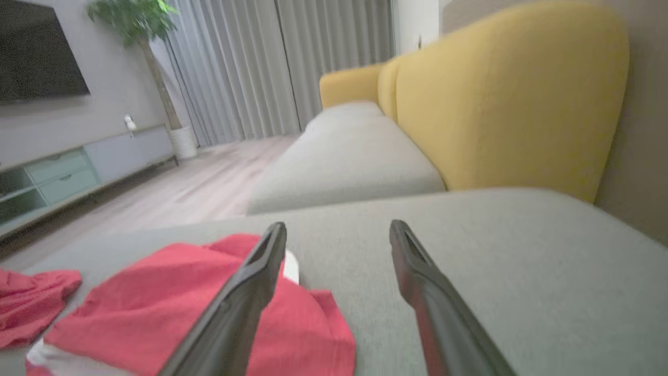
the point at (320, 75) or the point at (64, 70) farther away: the point at (320, 75)
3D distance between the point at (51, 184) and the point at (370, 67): 2.87 m
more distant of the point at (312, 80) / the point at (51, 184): the point at (312, 80)
